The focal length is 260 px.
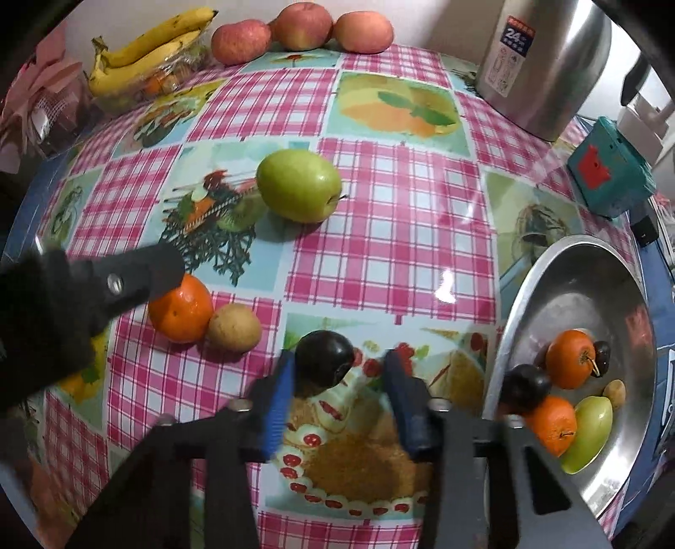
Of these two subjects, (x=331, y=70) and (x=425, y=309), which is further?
(x=331, y=70)

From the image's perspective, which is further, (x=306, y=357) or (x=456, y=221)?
(x=456, y=221)

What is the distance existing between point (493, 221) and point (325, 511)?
203 mm

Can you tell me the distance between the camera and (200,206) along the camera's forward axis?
15.2 centimetres

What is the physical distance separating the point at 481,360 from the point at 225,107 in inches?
11.16

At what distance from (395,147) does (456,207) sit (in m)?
0.062

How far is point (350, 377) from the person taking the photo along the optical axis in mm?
123

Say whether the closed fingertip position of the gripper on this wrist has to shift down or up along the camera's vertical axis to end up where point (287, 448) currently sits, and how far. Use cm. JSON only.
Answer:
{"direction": "down", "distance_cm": 4.4}

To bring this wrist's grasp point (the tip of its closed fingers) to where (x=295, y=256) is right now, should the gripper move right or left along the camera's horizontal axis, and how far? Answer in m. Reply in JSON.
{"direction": "left", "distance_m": 0.023}

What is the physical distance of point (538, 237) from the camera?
0.469 ft

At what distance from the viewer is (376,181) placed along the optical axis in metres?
0.153

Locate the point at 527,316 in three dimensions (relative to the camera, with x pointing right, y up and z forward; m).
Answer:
(0.112, -0.015, 0.121)

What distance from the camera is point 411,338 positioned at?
127 mm

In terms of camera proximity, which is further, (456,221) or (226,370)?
(456,221)

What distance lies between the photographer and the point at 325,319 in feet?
0.428

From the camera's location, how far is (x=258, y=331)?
11.6 centimetres

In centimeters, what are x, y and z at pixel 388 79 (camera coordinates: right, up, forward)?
(5.2, 20.8, 18.9)

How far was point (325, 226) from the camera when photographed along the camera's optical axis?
145 mm

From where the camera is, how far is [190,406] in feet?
0.386

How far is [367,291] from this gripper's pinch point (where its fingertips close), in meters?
0.039

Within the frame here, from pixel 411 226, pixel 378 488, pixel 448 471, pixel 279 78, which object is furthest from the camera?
pixel 279 78

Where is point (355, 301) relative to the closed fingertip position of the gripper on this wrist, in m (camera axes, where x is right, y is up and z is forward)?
(0.009, 0.031, 0.003)

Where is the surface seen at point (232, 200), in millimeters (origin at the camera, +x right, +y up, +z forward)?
(-67, 58, 152)

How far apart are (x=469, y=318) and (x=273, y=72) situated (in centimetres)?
29.7

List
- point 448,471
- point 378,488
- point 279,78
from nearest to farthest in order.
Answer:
point 448,471 < point 378,488 < point 279,78

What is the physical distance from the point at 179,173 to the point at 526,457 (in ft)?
0.840

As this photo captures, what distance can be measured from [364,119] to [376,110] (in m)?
0.018
